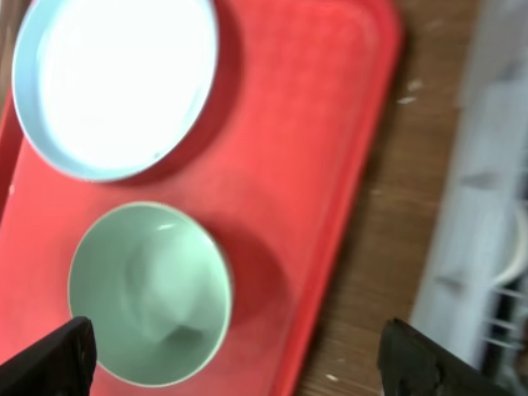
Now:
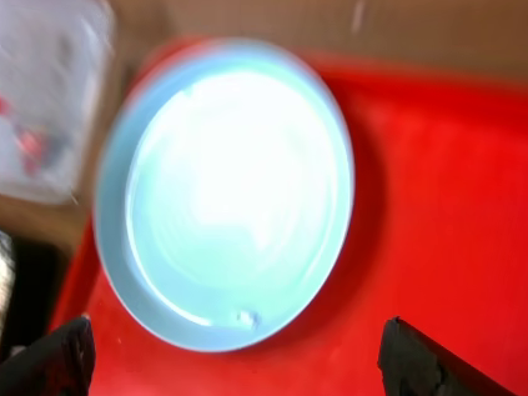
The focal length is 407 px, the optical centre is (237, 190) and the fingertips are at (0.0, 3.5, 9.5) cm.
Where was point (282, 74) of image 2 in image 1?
out of view
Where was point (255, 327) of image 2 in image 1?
[154, 158]
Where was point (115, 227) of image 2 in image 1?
[31, 106]
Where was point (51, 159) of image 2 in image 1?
out of view
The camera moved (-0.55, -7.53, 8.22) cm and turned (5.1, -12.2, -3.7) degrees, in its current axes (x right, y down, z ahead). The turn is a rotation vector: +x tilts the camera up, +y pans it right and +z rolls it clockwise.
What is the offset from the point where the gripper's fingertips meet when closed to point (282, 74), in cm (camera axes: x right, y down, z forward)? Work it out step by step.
In image 1: out of view, so can't triangulate
Depth ~ 23.3 cm
Right of the camera = (x - centre x) * depth / focal length = (282 - 237) * 23.3 / 407 = 2.6 cm
Down from the camera = (y - centre y) * depth / focal length = (74 - 190) * 23.3 / 407 = -6.6 cm
From the fingertips = (right, down, depth) - fingertips = (2.6, -6.6, 23.3) - (0.0, 3.5, 9.5) = (2.6, -10.1, 13.8) cm
Is that point where the fingertips would close? no
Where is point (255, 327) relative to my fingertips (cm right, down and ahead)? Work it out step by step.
In image 1: (154, 158)
Lens distortion: small
Corrected for the turn = (154, 158) rotated by (-5.1, 12.2, 3.7) degrees = (243, 192)
Parallax in y = 192 - 327 = -135 px
Pixels from centre = 192 - 190 = 2 px
Depth = (focal length * move down - pixels from centre * move ahead) / parallax = (407 * (-7.53) - 2 * 8.22) / (-135) = (-3064.71 - 16.44) / (-135) = -3081.15 / (-135) = 22.8 cm
Right of the camera = (x - centre x) * depth / focal length = (255 - 237) * 22.8 / 407 = 1.0 cm
Down from the camera = (y - centre y) * depth / focal length = (327 - 190) * 22.8 / 407 = 7.7 cm
From the fingertips = (right, down, depth) - fingertips = (1.0, 7.7, 22.8) - (0.0, 3.5, 9.5) = (1.0, 4.2, 13.3) cm
Is that point where the fingertips would close? no
